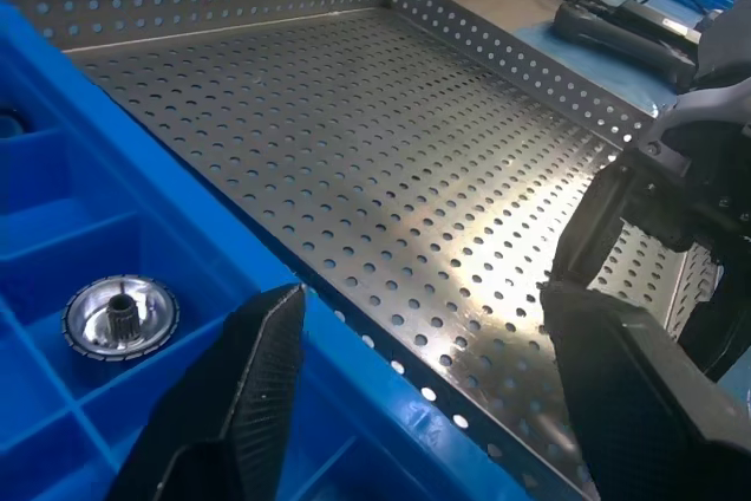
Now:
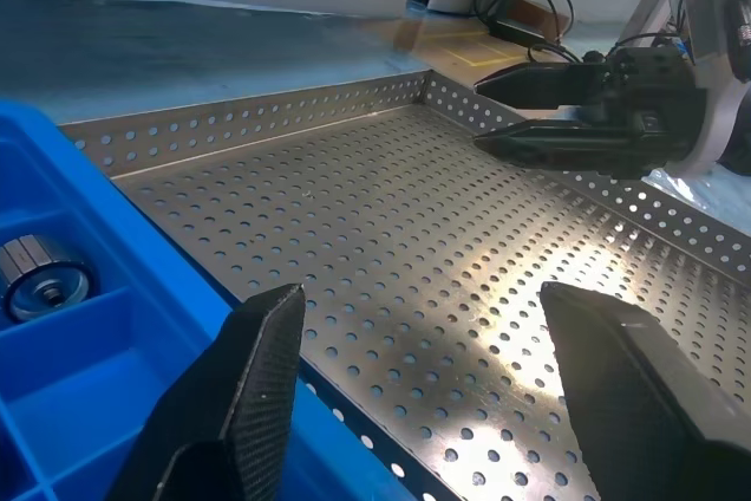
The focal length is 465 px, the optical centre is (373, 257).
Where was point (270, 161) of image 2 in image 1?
[222, 47]
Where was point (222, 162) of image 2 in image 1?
[171, 45]
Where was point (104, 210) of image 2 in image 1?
[30, 51]
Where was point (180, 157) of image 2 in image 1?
[127, 37]
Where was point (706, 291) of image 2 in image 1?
hidden
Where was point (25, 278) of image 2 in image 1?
out of view
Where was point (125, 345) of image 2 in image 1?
[63, 189]
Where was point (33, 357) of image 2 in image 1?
out of view
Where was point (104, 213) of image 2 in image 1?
[30, 53]
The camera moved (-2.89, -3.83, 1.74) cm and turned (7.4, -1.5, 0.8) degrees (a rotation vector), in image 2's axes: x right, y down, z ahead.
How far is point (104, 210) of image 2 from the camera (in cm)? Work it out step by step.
In image 1: (30, 51)
Lens distortion: small
With the camera's turn undone = (30, 51) rotated by (-7.4, 1.5, -0.8) degrees = (61, 127)
Parallax in y = 127 − 210 = -83 px
Pixels from centre = 127 − 257 = -130 px
Depth = (focal length × move down − pixels from centre × move ahead) / parallax = (465 × (-3.83) − (-130) × 1.74) / (-83) = (-1780.95 − (-226.2)) / (-83) = -1554.75 / (-83) = 18.7 cm
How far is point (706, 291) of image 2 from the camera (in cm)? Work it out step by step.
In image 1: hidden, so can't triangulate
Estimated depth ≈ 38.2 cm
